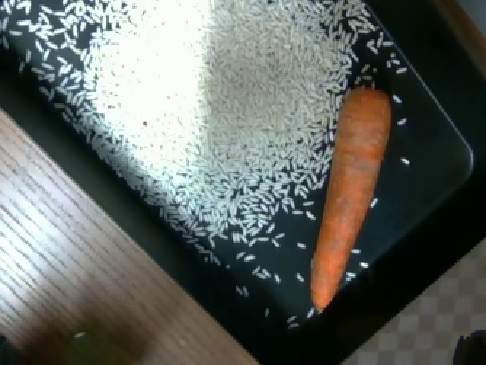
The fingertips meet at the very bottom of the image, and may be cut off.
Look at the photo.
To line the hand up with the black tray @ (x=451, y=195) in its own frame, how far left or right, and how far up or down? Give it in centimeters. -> right 13.5 cm and down 5.8 cm
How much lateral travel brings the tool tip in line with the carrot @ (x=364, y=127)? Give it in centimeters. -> right 6.9 cm
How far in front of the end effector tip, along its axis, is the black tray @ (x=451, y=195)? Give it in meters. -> 0.190 m
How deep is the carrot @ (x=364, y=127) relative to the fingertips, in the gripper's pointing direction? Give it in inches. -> 6.6 in
